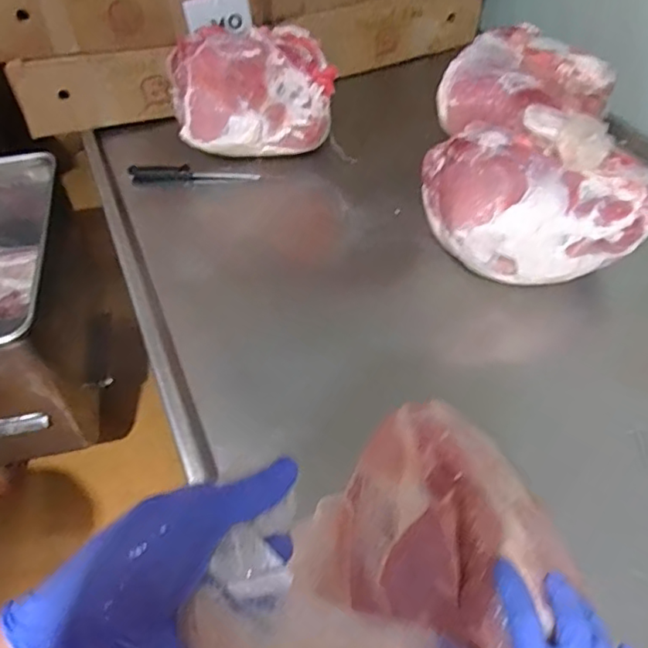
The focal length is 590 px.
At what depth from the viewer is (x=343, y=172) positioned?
1.318 metres

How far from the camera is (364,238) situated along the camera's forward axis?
1.114 metres

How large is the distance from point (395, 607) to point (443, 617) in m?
0.056

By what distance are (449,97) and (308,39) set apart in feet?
1.047

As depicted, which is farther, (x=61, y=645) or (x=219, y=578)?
(x=219, y=578)

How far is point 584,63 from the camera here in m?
1.123

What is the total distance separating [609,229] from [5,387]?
1.264 meters

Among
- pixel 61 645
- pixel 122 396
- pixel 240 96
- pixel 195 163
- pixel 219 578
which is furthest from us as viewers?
pixel 122 396

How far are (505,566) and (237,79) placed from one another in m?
1.027

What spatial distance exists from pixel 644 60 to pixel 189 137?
1079mm

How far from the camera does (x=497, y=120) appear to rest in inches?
43.26

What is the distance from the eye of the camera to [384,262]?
3.575 ft

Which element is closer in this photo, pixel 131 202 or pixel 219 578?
pixel 219 578

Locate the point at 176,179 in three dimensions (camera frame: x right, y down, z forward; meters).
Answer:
(-0.326, -0.319, 1.312)

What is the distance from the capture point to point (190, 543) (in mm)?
293

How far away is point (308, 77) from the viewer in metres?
1.204

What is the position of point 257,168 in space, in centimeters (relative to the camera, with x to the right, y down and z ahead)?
(-14.9, -34.6, 132.4)

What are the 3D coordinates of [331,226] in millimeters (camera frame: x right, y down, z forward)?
(17, -223, 1360)

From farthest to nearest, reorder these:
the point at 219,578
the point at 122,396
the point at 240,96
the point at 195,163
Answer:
the point at 122,396 > the point at 195,163 > the point at 240,96 > the point at 219,578

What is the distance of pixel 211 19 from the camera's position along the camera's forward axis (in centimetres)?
126.6

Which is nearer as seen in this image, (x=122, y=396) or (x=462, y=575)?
(x=462, y=575)

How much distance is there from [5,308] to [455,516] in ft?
4.515

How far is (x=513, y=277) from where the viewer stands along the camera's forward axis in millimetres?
954
